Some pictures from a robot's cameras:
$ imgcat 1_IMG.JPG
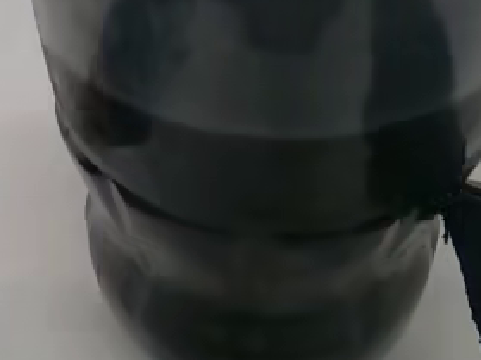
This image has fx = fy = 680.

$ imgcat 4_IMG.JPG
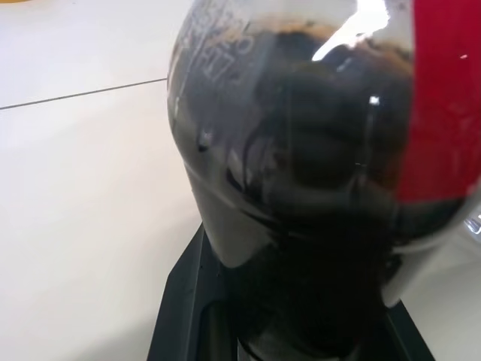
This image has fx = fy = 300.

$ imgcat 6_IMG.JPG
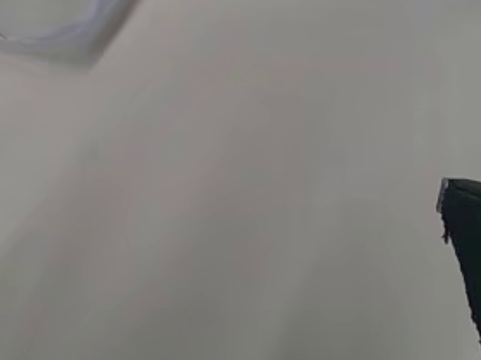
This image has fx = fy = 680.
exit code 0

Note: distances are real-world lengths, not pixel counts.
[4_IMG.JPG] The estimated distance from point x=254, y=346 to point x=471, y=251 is 12.9 cm.
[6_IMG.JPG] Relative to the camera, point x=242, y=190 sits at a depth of 17.7 cm.
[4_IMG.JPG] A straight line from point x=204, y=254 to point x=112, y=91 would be 19.8 cm long.
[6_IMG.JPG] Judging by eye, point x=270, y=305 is 16.1 cm from the camera.
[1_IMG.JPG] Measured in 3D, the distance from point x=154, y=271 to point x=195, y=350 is 1.6 cm.
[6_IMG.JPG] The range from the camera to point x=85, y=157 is 17.7 cm.
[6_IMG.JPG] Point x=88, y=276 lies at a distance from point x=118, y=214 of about 1.8 cm.
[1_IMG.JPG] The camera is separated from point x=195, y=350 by 11.1 cm.
